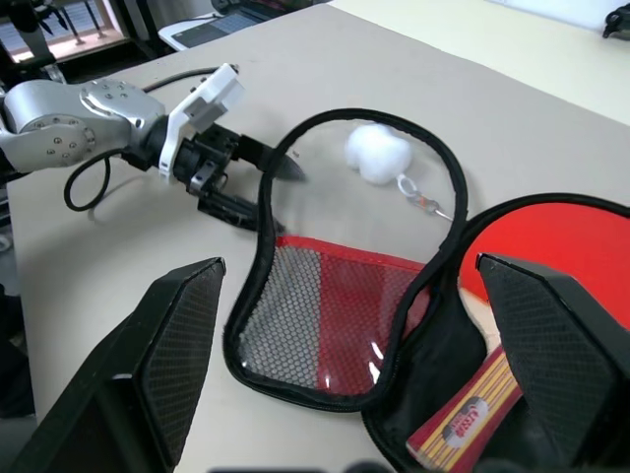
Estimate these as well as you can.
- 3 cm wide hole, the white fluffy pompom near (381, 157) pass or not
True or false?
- false
